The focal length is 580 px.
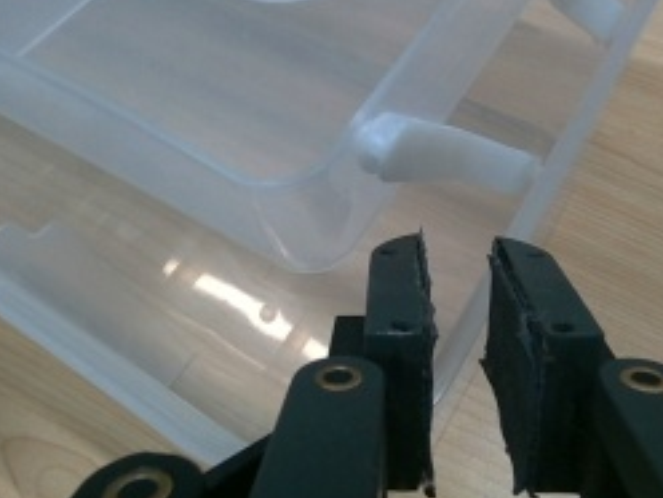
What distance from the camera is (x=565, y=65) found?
10.67 inches

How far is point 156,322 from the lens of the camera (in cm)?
23.4

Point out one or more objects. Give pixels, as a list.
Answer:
- white hinge pin (442, 156)

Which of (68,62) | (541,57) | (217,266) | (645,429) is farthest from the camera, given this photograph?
(68,62)

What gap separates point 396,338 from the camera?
7.6cm

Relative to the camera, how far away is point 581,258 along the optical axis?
219mm

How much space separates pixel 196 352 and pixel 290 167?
0.088 metres

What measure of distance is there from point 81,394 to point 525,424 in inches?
7.48

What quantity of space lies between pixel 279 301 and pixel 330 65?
0.126 metres

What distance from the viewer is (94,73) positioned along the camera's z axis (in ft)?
1.018

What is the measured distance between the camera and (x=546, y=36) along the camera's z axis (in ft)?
0.929

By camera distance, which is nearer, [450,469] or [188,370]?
[450,469]

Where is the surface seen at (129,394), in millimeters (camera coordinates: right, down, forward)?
(-70, 51, 214)

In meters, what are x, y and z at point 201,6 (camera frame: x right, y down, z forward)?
(-0.069, -0.131, 0.324)

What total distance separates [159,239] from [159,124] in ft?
0.209

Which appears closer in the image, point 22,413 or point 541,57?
point 22,413

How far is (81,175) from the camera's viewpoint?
279 mm

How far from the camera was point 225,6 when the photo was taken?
0.321m
